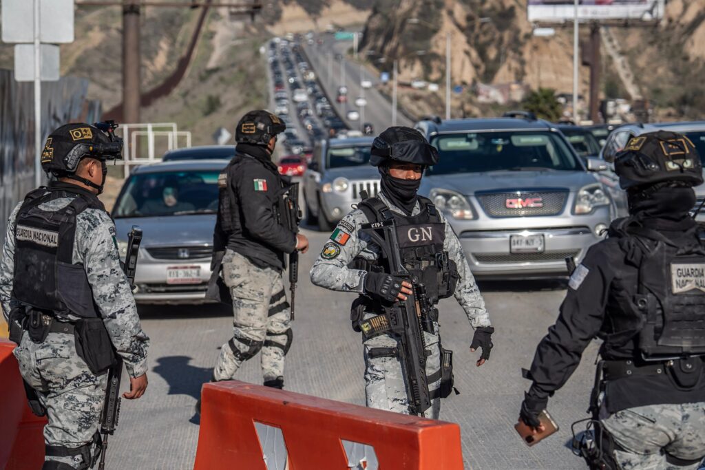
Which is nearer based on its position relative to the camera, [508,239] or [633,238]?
[633,238]

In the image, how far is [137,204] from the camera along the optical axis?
38.4ft

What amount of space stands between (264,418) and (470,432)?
93.3 inches

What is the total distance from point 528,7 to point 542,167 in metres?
56.5

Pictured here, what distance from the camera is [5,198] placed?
542 inches

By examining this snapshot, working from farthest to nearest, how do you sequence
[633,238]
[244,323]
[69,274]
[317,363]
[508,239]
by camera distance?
1. [508,239]
2. [317,363]
3. [244,323]
4. [69,274]
5. [633,238]

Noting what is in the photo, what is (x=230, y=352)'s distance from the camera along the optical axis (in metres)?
6.64

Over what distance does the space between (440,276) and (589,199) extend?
22.9 ft

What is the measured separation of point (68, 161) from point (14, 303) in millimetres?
760

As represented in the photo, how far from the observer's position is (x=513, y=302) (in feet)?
36.9

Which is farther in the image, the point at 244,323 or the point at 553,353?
the point at 244,323

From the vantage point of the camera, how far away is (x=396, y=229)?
4766mm

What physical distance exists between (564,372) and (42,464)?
2795 mm

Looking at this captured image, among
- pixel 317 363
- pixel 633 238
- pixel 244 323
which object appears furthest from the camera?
pixel 317 363

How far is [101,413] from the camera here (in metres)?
4.66

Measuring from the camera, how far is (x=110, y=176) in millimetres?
32500

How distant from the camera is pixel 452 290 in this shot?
4.90 meters

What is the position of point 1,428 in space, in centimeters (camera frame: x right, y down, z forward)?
(-174, 96, 528)

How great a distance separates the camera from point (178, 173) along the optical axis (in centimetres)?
1205

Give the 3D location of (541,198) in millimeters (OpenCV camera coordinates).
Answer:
(1992, -385, 11188)

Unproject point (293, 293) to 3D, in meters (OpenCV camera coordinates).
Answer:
(-0.40, 0.39, 7.14)

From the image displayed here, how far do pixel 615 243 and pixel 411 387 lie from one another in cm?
131

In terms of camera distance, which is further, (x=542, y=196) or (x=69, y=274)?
(x=542, y=196)
